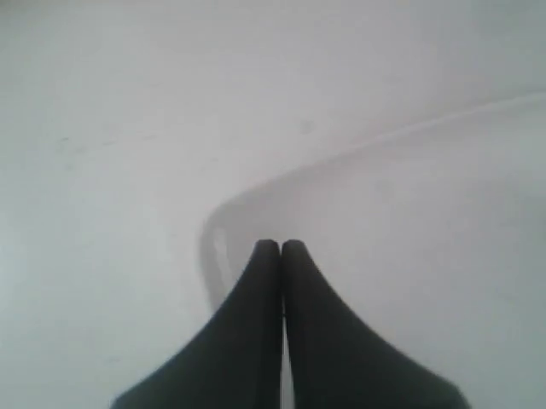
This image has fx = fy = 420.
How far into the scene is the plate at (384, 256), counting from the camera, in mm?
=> 242 mm or so.
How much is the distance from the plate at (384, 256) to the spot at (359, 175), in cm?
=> Just about 4.9 cm.
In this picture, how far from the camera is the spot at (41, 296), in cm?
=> It's about 29.2 cm away.
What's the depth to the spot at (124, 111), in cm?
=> Its depth is about 28.8 cm.
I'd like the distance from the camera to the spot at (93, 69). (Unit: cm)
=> Approximately 29.5 cm.
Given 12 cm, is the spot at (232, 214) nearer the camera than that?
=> no
